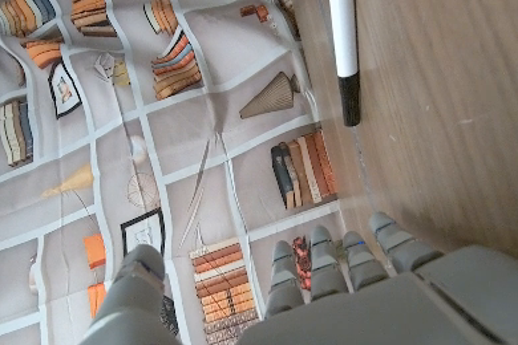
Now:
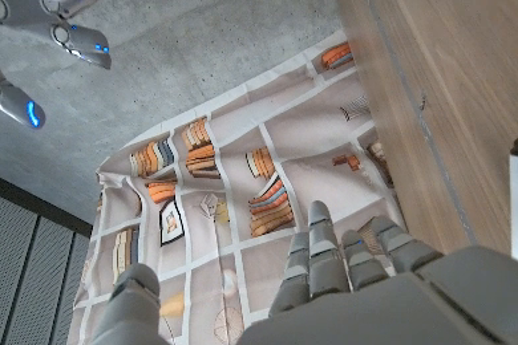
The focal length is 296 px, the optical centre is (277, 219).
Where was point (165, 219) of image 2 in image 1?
[56, 87]
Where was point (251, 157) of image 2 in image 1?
[150, 8]
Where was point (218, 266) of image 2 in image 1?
[124, 132]
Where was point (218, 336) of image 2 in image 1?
[132, 201]
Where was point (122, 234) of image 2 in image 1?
[7, 107]
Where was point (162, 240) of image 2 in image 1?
[58, 112]
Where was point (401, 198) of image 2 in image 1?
[307, 52]
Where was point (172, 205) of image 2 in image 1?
[60, 68]
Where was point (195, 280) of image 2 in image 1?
[101, 150]
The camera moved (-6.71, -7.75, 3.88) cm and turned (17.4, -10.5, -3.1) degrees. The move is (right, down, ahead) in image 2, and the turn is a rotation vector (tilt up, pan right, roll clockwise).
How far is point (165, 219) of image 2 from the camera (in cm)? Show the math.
Match in image 1: (56, 87)
Lens distortion: small, but non-square pixels can throw off triangulation
Depth by eye ≈ 82.0 cm
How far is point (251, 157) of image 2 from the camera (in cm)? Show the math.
Match in image 1: (150, 8)
Lens distortion: small, but non-square pixels can throw off triangulation
Depth by eye ≈ 81.6 cm
